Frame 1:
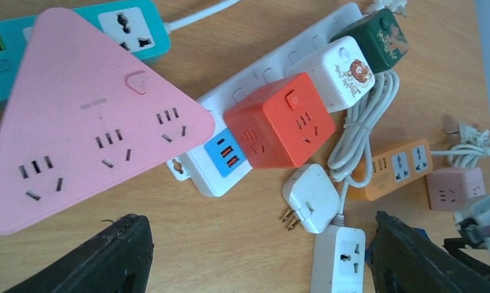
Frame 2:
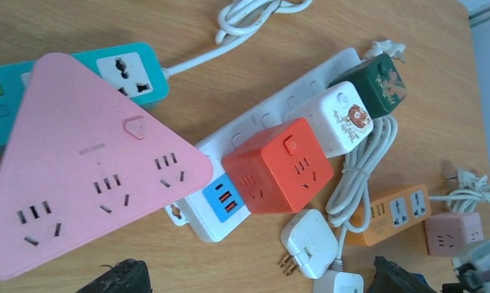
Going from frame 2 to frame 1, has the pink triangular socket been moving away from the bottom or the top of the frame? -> The bottom.
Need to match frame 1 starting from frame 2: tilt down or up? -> Down.
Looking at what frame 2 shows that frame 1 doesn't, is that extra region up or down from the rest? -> Up.
